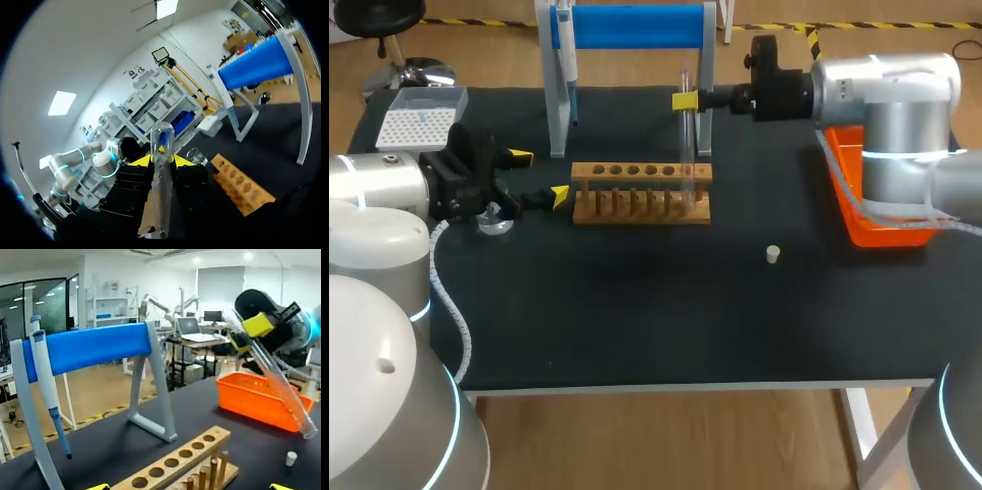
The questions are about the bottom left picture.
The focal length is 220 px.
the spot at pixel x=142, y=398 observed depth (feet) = 8.9
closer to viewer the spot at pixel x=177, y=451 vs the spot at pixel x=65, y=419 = spot at pixel x=177, y=451
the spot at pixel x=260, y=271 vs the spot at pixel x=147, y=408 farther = spot at pixel x=260, y=271
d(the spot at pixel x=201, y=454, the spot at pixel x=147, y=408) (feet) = 1.2
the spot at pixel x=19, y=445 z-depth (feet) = 5.6
